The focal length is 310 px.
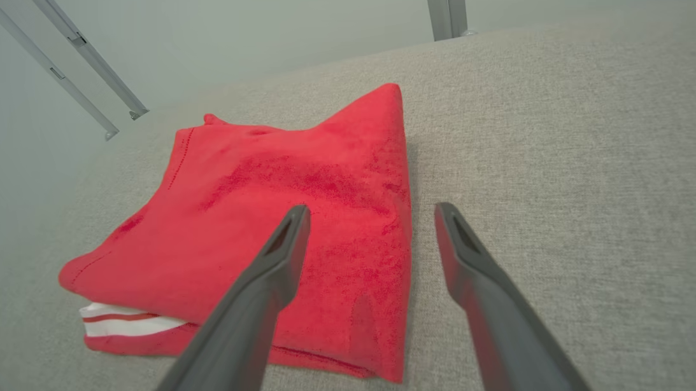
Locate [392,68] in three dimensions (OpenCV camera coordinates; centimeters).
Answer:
(4.7, -13.4, 32.5)

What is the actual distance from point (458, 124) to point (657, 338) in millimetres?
160

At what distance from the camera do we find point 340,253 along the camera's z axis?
153 millimetres

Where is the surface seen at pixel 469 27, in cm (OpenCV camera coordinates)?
(25.1, -34.9, 62.4)

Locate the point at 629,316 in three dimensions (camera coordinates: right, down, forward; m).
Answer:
(0.113, 0.049, 0.119)

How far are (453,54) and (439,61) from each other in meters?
0.02

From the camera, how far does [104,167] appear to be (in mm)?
445

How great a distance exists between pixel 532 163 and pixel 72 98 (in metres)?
1.22

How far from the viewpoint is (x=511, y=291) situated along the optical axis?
0.232 ft

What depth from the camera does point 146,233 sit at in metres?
0.22

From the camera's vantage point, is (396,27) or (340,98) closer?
(340,98)

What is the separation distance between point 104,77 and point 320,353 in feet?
4.11

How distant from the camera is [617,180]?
15.4cm

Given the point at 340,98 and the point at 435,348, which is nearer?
the point at 435,348

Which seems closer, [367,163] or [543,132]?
[367,163]

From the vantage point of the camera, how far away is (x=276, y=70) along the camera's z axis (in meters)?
0.83

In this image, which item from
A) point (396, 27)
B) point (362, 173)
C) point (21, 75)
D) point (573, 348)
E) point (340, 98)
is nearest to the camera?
point (573, 348)

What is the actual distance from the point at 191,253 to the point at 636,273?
0.733 feet

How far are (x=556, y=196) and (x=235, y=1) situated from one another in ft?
2.68

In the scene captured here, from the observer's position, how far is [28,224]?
41.7 centimetres

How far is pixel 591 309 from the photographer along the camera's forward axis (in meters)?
0.12

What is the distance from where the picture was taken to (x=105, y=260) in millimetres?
205

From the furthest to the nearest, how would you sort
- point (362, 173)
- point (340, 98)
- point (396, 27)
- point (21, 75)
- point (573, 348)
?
point (21, 75), point (396, 27), point (340, 98), point (362, 173), point (573, 348)
